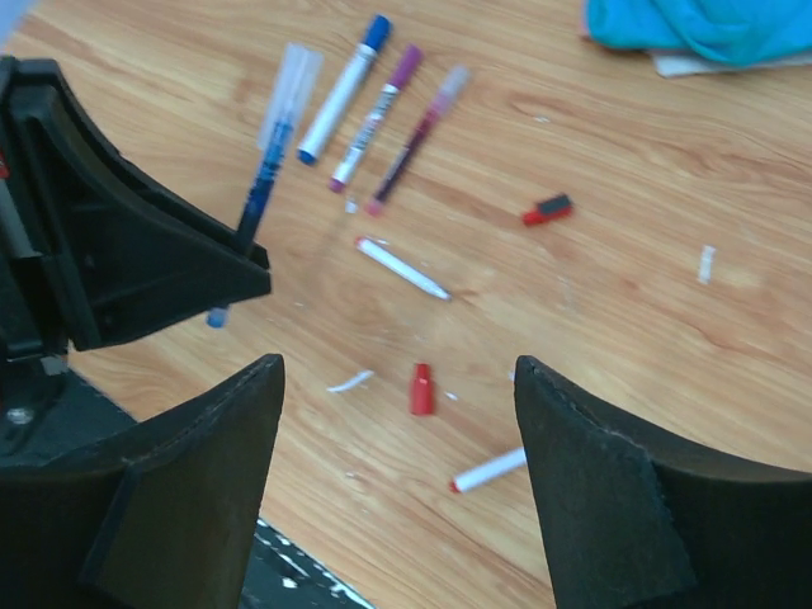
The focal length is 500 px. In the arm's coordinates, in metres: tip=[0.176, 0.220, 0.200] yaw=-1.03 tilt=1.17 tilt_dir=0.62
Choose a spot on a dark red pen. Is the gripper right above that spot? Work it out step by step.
Dark red pen: at (458, 76)
Spot straight below the gripper: (448, 414)
Offset right in the picture ≈ 0.016 m
Offset up in the picture ≈ 0.261 m
Picture right, in the arm's axes = (cos(yaw), sin(yaw)) = (cos(-1.03), sin(-1.03)) = (0.515, -0.857)
Picture up, in the arm's axes = (-sin(yaw), cos(yaw)) = (0.857, 0.515)
Move = offset right × picture right + offset up × picture up = 0.016 × (0.515, -0.857) + 0.261 × (0.857, 0.515) = (0.232, 0.121) m
New position = tip + move = (0.176, 0.220) + (0.232, 0.121) = (0.408, 0.341) m
Distance to move = √(0.232² + 0.121²) = 0.262 m
Lined up (within 0.02 m)? 0.262 ≥ 0.02, so no
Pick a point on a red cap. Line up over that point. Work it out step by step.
Red cap: at (421, 383)
Spot straight below the gripper: (448, 414)
Offset right in the picture ≈ -0.016 m
Offset up in the picture ≈ 0.019 m
Picture right, in the arm's axes = (cos(yaw), sin(yaw)) = (cos(-1.03), sin(-1.03)) = (0.515, -0.857)
Picture up, in the arm's axes = (-sin(yaw), cos(yaw)) = (0.857, 0.515)
Move = offset right × picture right + offset up × picture up = -0.016 × (0.515, -0.857) + 0.019 × (0.857, 0.515) = (0.008, 0.023) m
New position = tip + move = (0.176, 0.220) + (0.008, 0.023) = (0.184, 0.243) m
Distance to move = √(0.008² + 0.023²) = 0.024 m
Lined up already (within 0.02 m)? 0.024 ≥ 0.02, so no
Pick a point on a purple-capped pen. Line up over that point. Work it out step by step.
Purple-capped pen: at (412, 56)
Spot straight below the gripper: (448, 414)
Offset right in the picture ≈ -0.020 m
Offset up in the picture ≈ 0.286 m
Picture right, in the arm's axes = (cos(yaw), sin(yaw)) = (cos(-1.03), sin(-1.03)) = (0.515, -0.857)
Picture up, in the arm's axes = (-sin(yaw), cos(yaw)) = (0.857, 0.515)
Move = offset right × picture right + offset up × picture up = -0.020 × (0.515, -0.857) + 0.286 × (0.857, 0.515) = (0.235, 0.164) m
New position = tip + move = (0.176, 0.220) + (0.235, 0.164) = (0.411, 0.384) m
Distance to move = √(0.235² + 0.164²) = 0.287 m
Lined up already (within 0.02 m)? 0.287 ≥ 0.02, so no
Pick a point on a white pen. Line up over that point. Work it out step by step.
White pen: at (364, 244)
Spot straight below the gripper: (448, 414)
Offset right in the picture ≈ -0.058 m
Offset up in the picture ≈ 0.122 m
Picture right, in the arm's axes = (cos(yaw), sin(yaw)) = (cos(-1.03), sin(-1.03)) = (0.515, -0.857)
Picture up, in the arm's axes = (-sin(yaw), cos(yaw)) = (0.857, 0.515)
Move = offset right × picture right + offset up × picture up = -0.058 × (0.515, -0.857) + 0.122 × (0.857, 0.515) = (0.075, 0.113) m
New position = tip + move = (0.176, 0.220) + (0.075, 0.113) = (0.251, 0.333) m
Distance to move = √(0.075² + 0.113²) = 0.136 m
Lined up already (within 0.02 m)? 0.136 ≥ 0.02, so no
